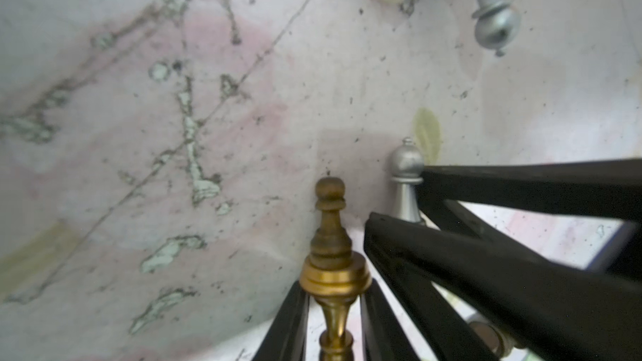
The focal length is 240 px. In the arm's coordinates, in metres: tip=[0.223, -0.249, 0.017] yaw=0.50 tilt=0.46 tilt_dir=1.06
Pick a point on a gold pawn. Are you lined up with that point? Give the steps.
Gold pawn: pixel (336, 278)
Going straight down, the gripper lands at: (335, 293)
Gap right in the image ≈ -0.005 m
Gap up in the image ≈ 0.018 m
Image right, in the arm's axes = (cos(yaw), sin(yaw)) = (cos(0.50), sin(0.50)) = (0.878, 0.479)
Image up, in the arm's axes = (-sin(yaw), cos(yaw)) = (-0.479, 0.878)
Move = gap right · image right + gap up · image up = -0.005 · (0.878, 0.479) + 0.018 · (-0.479, 0.878) = (-0.013, 0.013) m
Target = tip + move = (0.223, -0.249) + (-0.013, 0.013) = (0.210, -0.236) m
Length of the move = √((-0.013)² + 0.013²) = 0.018 m
Lined up (within 0.02 m)? 0.018 < 0.02, so yes
